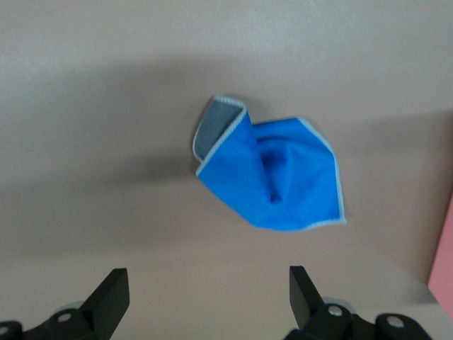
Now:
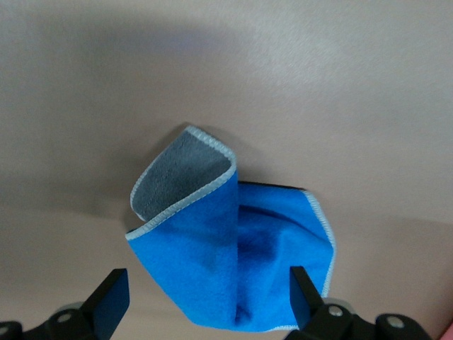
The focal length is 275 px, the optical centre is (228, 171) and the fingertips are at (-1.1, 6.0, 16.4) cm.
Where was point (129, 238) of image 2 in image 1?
[198, 173]
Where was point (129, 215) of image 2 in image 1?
[195, 164]
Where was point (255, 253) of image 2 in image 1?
[274, 162]
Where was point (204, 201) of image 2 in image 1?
[233, 134]
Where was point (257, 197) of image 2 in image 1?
[267, 129]
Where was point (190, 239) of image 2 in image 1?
[231, 160]
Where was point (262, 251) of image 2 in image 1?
[278, 160]
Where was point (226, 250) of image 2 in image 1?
[254, 159]
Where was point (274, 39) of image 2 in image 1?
[249, 31]
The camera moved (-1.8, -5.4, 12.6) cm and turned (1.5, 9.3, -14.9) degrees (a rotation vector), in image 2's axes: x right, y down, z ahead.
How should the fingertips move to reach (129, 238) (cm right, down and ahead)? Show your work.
In image 1: (198, 173)
Lens distortion: small
Corrected for the turn = (198, 173) rotated by (-1.5, -9.3, 14.9) degrees = (152, 166)
Parallax in y = 166 - 238 = -72 px
Pixels from centre = 166 - 171 = -5 px
Depth = (focal length · move down - pixels from centre · move ahead) / parallax = (275 · (-5.4) - (-5) · 12.6) / (-72) = (-1485 - (-63)) / (-72) = -1422 / (-72) = 19.8 cm
Right of the camera = (x - centre x) · depth / focal length = (129 - 228) · 19.8 / 275 = -7.1 cm
Down from the camera = (y - centre y) · depth / focal length = (238 - 171) · 19.8 / 275 = 4.8 cm
From the fingertips = (right, down, depth) - fingertips = (-7.1, 4.8, 19.8) - (-1.1, 6.0, 16.4) = (-6.0, -1.2, 3.4) cm
Is that point where the fingertips would close? no
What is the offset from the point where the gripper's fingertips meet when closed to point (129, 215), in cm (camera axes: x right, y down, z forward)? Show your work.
In image 1: (195, 164)
Lens distortion: small
Corrected for the turn = (195, 164) rotated by (-1.5, -9.3, 14.9) degrees = (151, 157)
Parallax in y = 157 - 215 = -58 px
Pixels from centre = 157 - 171 = -14 px
Depth = (focal length · move down - pixels from centre · move ahead) / parallax = (275 · (-5.4) - (-14) · 12.6) / (-58) = (-1485 - (-176.4)) / (-58) = -1308.6 / (-58) = 22.6 cm
Right of the camera = (x - centre x) · depth / focal length = (129 - 228) · 22.6 / 275 = -8.1 cm
Down from the camera = (y - centre y) · depth / focal length = (215 - 171) · 22.6 / 275 = 3.6 cm
From the fingertips = (right, down, depth) - fingertips = (-8.1, 3.6, 22.6) - (-1.1, 6.0, 16.4) = (-7.0, -2.4, 6.2) cm
Is that point where the fingertips would close? no
